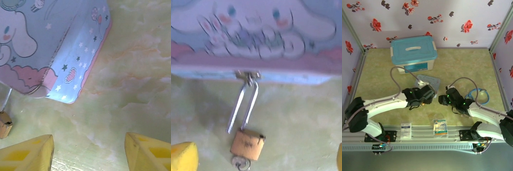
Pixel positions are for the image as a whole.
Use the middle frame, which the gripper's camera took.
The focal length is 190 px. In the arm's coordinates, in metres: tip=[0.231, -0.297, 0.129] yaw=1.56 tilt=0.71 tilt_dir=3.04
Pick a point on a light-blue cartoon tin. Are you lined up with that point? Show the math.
Light-blue cartoon tin: pixel (250, 16)
Going straight down, the gripper lands at: (259, 128)
Error right in the picture ≈ -0.012 m
Error up in the picture ≈ 0.088 m
Picture right, in the arm's axes = (cos(yaw), sin(yaw)) = (cos(1.56), sin(1.56)) = (0.011, 1.000)
Picture up, in the arm's axes = (-sin(yaw), cos(yaw)) = (-1.000, 0.011)
Move = error right * picture right + error up * picture up = -0.012 * (0.011, 1.000) + 0.088 * (-1.000, 0.011) = (-0.088, -0.011) m
New position = tip + move = (0.231, -0.297) + (-0.088, -0.011) = (0.143, -0.308) m
Length of the move = sqrt((-0.088)^2 + (-0.011)^2) = 0.089 m
Lined up (within 0.02 m)? 0.089 >= 0.02, so no
